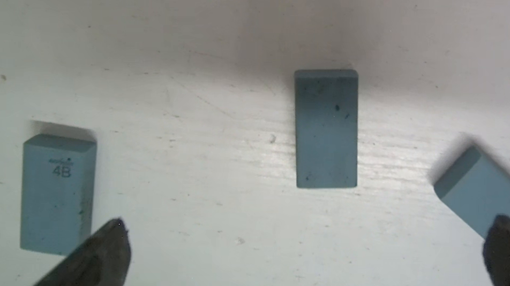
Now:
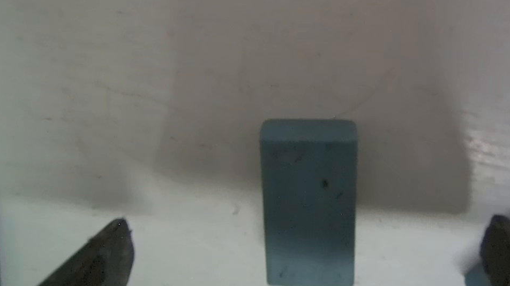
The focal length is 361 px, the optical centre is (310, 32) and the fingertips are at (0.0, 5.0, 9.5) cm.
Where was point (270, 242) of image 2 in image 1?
[299, 154]
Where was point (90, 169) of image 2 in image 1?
[172, 110]
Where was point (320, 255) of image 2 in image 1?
[334, 161]
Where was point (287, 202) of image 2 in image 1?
[312, 123]
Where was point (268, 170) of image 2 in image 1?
[300, 101]
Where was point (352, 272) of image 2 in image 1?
[356, 175]
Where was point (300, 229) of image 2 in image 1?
[320, 142]
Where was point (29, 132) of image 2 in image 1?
[131, 84]
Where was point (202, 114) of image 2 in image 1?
[254, 66]
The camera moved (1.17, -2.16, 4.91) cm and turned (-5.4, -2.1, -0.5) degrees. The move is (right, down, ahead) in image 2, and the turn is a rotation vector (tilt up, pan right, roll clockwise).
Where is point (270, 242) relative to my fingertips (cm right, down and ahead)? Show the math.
Same point in image 1: (299, 154)
Lens distortion: small
Corrected for the turn = (299, 154) rotated by (5.4, 2.1, 0.5) degrees = (311, 117)
Shift in y = 117 - 242 = -125 px
Pixels from centre = 117 - 32 = 85 px
Depth = (focal length * move down - pixels from centre * move ahead) / shift = (361 * (-2.16) - 85 * 4.91) / (-125) = (-779.76 - 417.35) / (-125) = -1197.11 / (-125) = 9.6 cm
Right of the camera ~ -1.1 cm
Down from the camera ~ 5.2 cm
Offset = (right, down, depth) - fingertips = (-1.1, 5.2, 9.6) - (0.0, 5.0, 9.5) = (-1.1, 0.2, 0.1) cm
Between the fingers? yes
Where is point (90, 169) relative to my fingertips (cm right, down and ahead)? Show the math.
Same point in image 1: (172, 110)
Lens distortion: small
Corrected for the turn = (172, 110) rotated by (5.4, 2.1, 0.5) degrees = (188, 73)
Shift in x = 188 - 90 = 98 px
Pixels from centre = 188 - 310 = -122 px
Depth = (focal length * move right - pixels from centre * move ahead) / shift = (361 * 1.17 - (-122) * 4.91) / 98 = (422.37 - (-599.02)) / 98 = 1021.39 / 98 = 10.4 cm
Right of the camera ~ -6.3 cm
Down from the camera ~ 3.7 cm
Offset = (right, down, depth) - fingertips = (-6.3, 3.7, 10.4) - (0.0, 5.0, 9.5) = (-6.3, -1.3, 0.9) cm
Between the fingers? no
